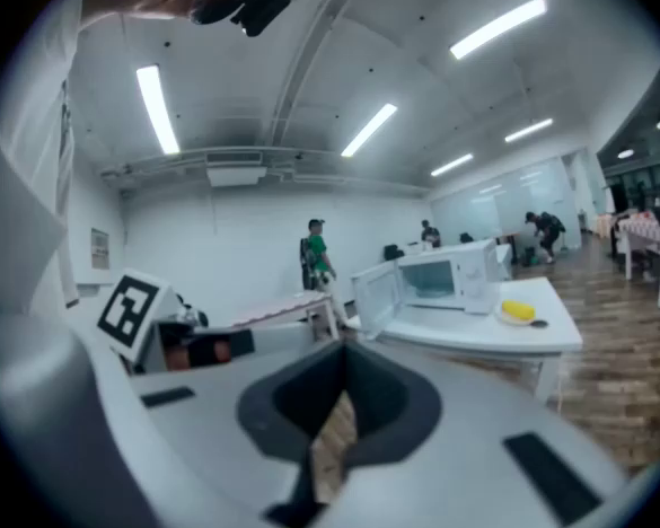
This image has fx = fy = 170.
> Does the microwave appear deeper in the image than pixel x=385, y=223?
No
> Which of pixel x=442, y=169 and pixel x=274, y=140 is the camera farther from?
Pixel x=442, y=169
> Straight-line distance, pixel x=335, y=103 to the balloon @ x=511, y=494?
I can't tell, because I don't see any balloon.
